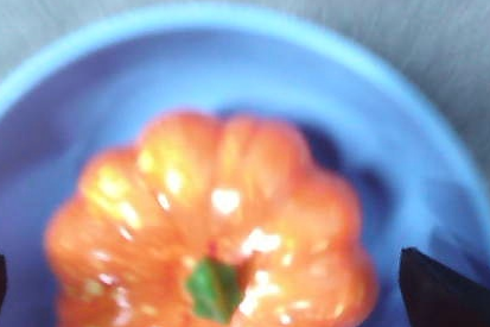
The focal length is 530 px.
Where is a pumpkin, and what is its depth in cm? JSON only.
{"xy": [215, 265], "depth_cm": 11.5}
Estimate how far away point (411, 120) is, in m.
0.12
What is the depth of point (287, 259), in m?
0.12
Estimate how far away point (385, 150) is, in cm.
13.9
